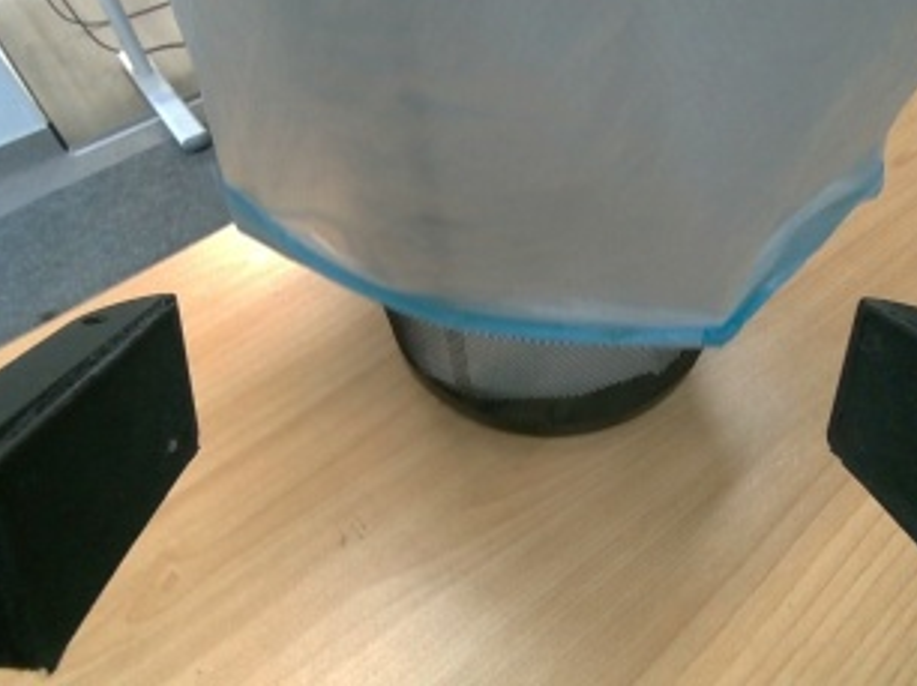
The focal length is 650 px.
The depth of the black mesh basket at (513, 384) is 321 millimeters.
